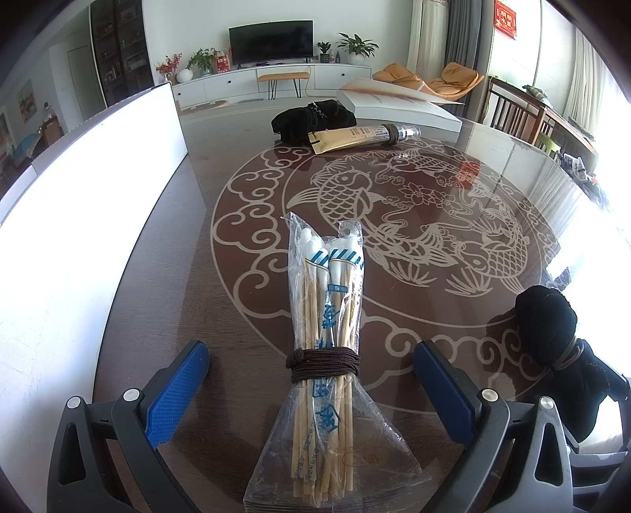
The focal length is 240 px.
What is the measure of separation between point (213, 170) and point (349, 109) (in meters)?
0.252

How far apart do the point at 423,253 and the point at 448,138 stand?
0.289 meters

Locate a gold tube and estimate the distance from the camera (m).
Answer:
(355,138), 0.236 m

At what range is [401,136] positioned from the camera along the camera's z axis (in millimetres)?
244

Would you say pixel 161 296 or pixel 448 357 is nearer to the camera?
pixel 448 357

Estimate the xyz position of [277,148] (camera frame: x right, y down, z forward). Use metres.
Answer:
(-0.036, -0.141, 0.247)

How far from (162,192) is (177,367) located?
0.199 meters

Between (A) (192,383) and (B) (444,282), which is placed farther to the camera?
(B) (444,282)

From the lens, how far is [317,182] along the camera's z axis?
0.665 feet

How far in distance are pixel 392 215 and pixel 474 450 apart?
166 millimetres

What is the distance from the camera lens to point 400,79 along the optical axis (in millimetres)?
1328

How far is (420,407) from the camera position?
0.322 feet

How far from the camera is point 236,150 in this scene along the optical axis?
0.819 feet

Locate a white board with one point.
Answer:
(79, 197)

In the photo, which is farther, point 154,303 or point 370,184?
point 370,184

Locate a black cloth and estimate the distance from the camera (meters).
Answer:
[316, 118], 0.243 meters

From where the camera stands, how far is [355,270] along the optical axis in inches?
4.22

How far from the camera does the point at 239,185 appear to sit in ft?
0.668

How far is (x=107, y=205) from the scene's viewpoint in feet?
0.406

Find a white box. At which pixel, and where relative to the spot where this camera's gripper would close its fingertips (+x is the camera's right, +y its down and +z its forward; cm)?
[398,105], offset (15.1, -31.8, 18.6)

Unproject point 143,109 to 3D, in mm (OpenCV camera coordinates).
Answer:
(-151, -149, 144)
